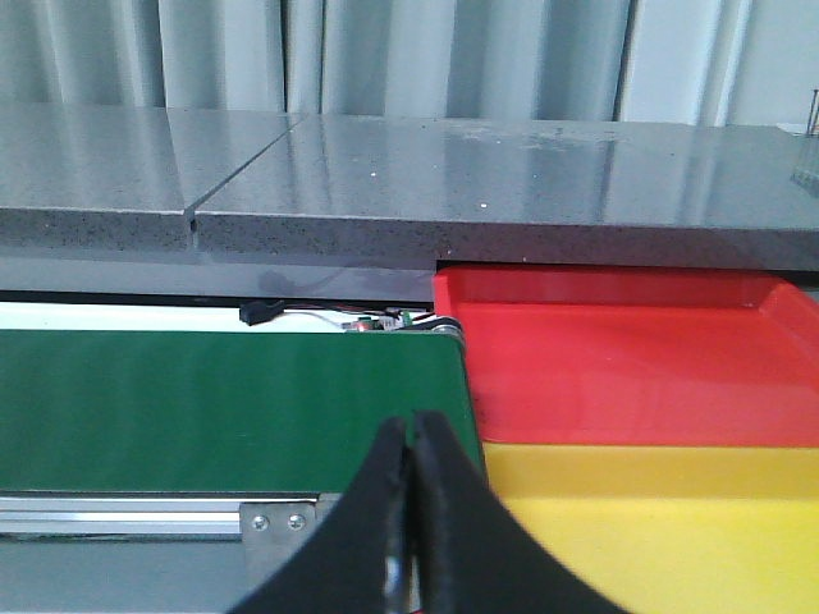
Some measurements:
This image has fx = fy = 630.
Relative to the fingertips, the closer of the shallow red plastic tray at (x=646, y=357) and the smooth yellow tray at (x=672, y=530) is the smooth yellow tray.
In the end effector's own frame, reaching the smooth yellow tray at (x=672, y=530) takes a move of 5.7 inches to the right, 7.0 inches down and 7.4 inches forward.
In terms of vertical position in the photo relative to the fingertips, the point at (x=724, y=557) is further down.
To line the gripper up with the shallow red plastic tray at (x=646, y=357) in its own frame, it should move 7.6 inches to the right and 6.4 inches down.
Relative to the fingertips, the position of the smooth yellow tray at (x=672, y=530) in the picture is lower.
